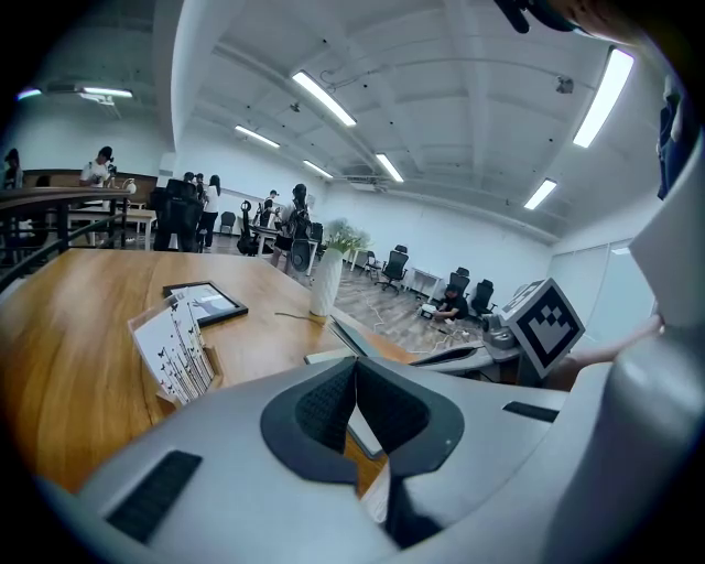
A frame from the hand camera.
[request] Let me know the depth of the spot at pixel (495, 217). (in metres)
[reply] 3.5 m
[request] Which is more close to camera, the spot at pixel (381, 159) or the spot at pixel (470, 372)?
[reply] the spot at pixel (470, 372)
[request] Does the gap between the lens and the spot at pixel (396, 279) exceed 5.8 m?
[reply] no
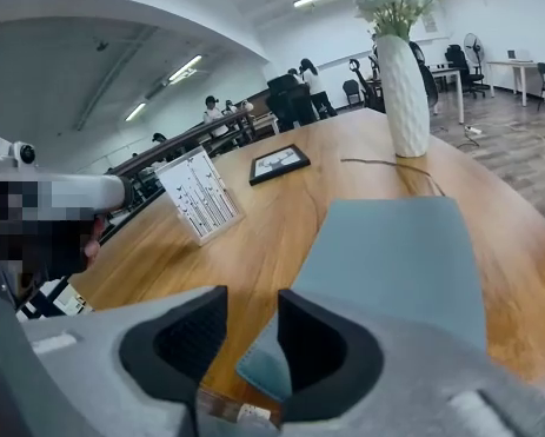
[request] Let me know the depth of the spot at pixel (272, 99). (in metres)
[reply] 1.8 m
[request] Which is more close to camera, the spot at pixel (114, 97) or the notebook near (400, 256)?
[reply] the notebook near (400, 256)
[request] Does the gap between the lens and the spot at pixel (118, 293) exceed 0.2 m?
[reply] yes
